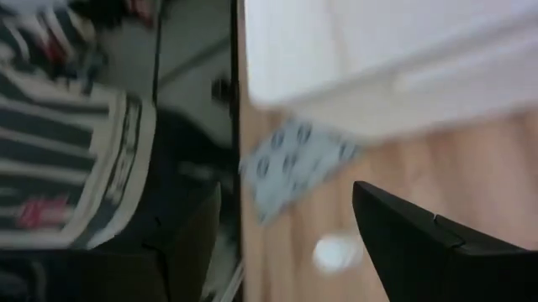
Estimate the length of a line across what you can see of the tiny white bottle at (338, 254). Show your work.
True size ≈ 4.9 cm
Edges: (333, 233), (342, 270)
Size in pixels = √((342 − 333)² + (270 − 233)²) = 38 px
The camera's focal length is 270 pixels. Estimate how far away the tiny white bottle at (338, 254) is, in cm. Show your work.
Distance = focal length × true size / size in pixels = 270 × 4.9 / 38 = 34.8 cm
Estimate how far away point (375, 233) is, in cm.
9.1
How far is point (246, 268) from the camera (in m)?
0.455
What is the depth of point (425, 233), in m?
0.067
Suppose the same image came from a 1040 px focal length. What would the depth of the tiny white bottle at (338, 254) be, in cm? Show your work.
Distance = focal length × true size / size in pixels = 1040 × 4.9 / 38 = 134.1 cm
